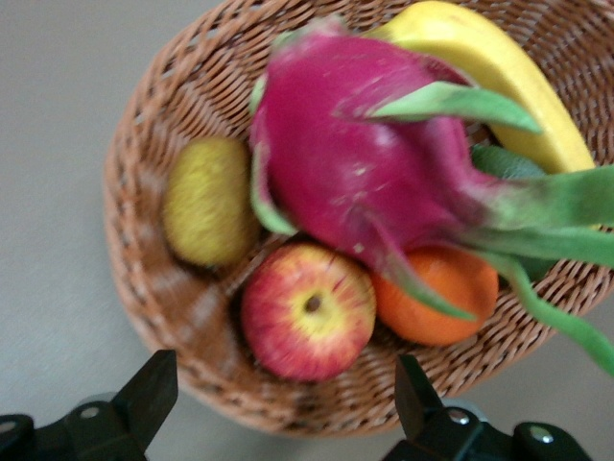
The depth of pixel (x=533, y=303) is 17.4 centimetres.
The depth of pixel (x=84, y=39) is 23.1 centimetres.
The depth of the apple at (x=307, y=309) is 18.3 centimetres.
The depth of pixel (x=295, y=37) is 18.0 centimetres.
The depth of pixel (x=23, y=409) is 22.0 centimetres.
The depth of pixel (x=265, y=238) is 22.7 centimetres.
